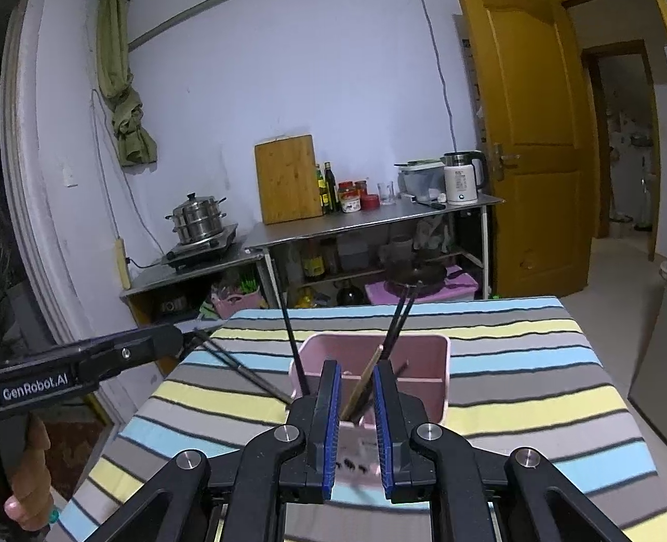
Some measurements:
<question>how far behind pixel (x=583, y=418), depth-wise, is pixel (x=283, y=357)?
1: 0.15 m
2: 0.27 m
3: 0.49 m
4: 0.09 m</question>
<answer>2</answer>
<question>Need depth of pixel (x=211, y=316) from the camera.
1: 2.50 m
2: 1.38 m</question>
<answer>2</answer>
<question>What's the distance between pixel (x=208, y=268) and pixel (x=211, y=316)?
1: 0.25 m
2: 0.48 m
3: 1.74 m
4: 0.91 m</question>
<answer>1</answer>
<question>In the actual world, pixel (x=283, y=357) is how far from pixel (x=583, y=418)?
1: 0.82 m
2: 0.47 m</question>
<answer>2</answer>
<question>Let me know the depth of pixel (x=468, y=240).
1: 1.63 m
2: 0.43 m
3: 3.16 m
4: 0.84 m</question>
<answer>1</answer>
